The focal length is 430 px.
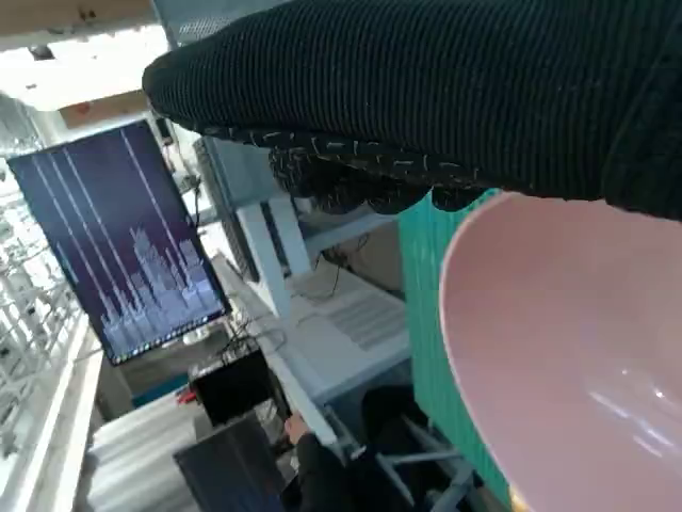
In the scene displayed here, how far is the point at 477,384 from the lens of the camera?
0.243 meters

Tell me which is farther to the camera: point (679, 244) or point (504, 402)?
point (504, 402)

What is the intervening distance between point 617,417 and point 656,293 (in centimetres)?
7.0

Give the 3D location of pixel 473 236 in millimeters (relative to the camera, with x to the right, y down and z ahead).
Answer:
(65, -9, 207)

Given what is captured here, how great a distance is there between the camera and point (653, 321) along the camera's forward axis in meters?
0.192

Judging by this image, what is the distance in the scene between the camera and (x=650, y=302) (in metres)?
0.190

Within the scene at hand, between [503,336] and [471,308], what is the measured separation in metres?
0.023

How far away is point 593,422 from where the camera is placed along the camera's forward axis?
0.219 meters

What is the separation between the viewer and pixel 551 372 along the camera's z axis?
0.231 meters

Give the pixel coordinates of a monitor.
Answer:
[118, 257]

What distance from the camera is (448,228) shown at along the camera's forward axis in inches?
15.26

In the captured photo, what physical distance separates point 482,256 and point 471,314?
37mm

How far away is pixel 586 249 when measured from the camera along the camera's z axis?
0.654 ft

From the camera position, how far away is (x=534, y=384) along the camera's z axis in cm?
23.3

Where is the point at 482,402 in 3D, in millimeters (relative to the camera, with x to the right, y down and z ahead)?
(81, 84, 242)
